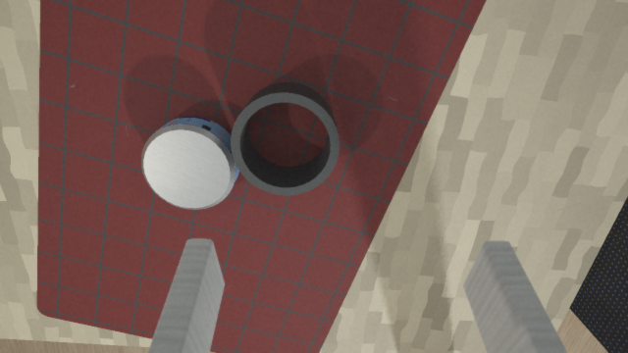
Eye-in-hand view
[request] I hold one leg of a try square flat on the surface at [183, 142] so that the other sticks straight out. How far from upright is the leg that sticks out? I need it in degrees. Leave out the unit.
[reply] 0
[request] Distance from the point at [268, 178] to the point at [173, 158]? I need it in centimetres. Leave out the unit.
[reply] 8.6
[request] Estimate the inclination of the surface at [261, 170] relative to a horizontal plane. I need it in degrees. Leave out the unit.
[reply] 90
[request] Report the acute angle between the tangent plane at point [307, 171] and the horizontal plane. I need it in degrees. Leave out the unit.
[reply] 90
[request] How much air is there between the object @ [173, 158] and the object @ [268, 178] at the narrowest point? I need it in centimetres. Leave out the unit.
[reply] 0.6
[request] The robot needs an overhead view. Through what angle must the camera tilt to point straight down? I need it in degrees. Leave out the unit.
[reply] 25
